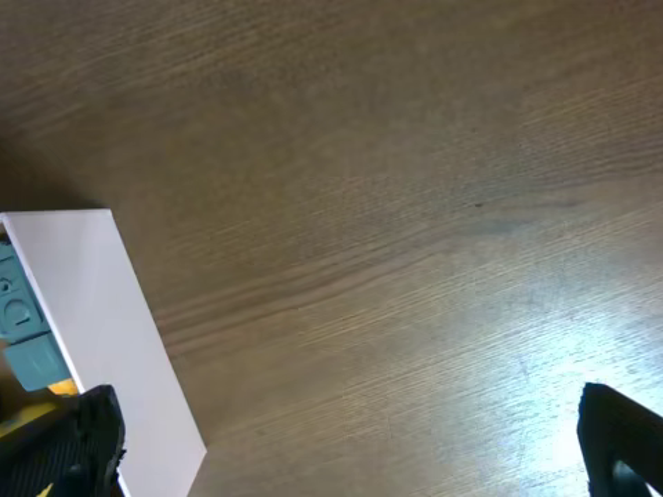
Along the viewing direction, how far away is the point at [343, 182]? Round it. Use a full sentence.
Relative to the camera, the point at [343, 182] sits at a depth of 31 centimeters.

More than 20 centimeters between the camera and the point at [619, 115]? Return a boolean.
true

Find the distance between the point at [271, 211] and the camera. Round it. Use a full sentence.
The photo places the point at [271, 211] at a depth of 31 centimeters.

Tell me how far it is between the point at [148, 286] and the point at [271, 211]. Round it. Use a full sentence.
The distance of the point at [148, 286] from the point at [271, 211] is about 10 centimeters.

